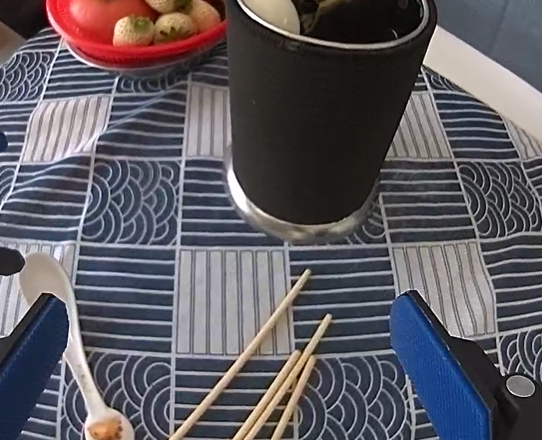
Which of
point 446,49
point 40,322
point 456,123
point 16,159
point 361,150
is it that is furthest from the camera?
point 446,49

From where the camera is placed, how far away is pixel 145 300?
0.270 meters

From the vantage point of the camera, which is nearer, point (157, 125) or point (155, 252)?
point (155, 252)

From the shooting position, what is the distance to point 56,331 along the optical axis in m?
0.099

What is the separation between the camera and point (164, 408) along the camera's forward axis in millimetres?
238

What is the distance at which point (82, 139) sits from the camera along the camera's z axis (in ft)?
1.083

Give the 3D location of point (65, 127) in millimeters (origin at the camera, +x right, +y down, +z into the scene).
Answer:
(-176, -78, 334)

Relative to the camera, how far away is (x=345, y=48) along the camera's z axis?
16.1cm

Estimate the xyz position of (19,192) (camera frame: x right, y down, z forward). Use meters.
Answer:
(-0.195, -0.019, 0.295)

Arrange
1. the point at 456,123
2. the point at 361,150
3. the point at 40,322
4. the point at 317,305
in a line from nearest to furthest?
the point at 40,322
the point at 361,150
the point at 317,305
the point at 456,123

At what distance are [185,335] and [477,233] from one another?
0.734 feet

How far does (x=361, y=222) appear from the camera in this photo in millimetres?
304

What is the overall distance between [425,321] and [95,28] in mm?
311

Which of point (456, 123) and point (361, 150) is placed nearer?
point (361, 150)

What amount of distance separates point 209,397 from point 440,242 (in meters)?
0.192

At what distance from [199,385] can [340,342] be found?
91mm

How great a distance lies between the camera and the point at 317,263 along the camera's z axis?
28.9cm

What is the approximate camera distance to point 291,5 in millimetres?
209

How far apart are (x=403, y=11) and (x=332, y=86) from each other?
0.267ft

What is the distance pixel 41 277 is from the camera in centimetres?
25.8

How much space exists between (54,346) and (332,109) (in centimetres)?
15.0

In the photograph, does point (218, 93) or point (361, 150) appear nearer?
point (361, 150)

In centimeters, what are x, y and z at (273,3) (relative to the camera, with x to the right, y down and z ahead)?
(0.3, -11.0, 20.1)
